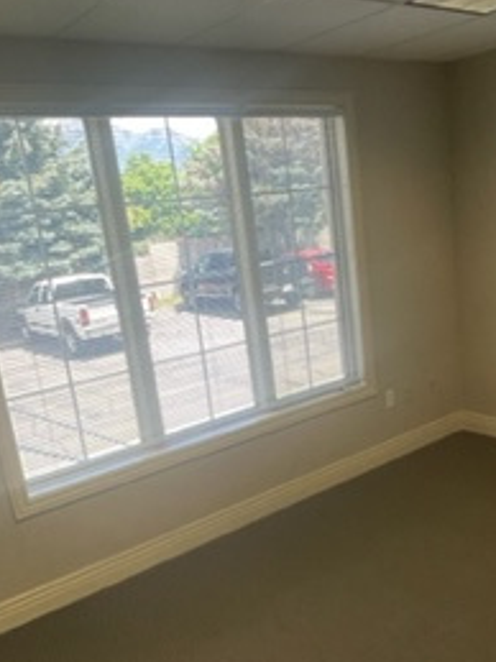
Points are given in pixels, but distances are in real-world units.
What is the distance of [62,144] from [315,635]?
2349 mm

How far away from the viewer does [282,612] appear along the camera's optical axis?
9.00 ft

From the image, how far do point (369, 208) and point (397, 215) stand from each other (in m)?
0.24

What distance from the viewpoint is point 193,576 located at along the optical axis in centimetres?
315

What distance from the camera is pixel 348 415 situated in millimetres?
3997

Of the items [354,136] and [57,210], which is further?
[354,136]

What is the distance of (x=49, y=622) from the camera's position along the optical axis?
2949mm

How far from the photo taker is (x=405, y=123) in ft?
13.4

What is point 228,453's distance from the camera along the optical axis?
354 cm

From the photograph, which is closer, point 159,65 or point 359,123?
point 159,65

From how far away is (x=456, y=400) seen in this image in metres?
4.53

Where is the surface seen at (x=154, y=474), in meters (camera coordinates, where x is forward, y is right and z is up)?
(3.31, -0.44, -0.73)

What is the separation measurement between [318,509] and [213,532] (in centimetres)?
60

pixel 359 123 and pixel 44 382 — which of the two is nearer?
pixel 44 382

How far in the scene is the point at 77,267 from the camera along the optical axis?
312 cm

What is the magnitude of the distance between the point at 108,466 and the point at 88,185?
4.27 ft

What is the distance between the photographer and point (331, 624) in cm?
260

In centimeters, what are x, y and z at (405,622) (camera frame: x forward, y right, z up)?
(254, 65, -120)

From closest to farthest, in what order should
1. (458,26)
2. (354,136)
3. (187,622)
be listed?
(187,622) → (458,26) → (354,136)

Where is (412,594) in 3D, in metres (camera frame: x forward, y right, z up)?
(2.72, 0.72, -1.15)

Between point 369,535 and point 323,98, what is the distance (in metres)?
2.36

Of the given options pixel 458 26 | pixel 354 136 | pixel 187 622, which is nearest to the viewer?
pixel 187 622

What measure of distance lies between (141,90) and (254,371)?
4.90 ft
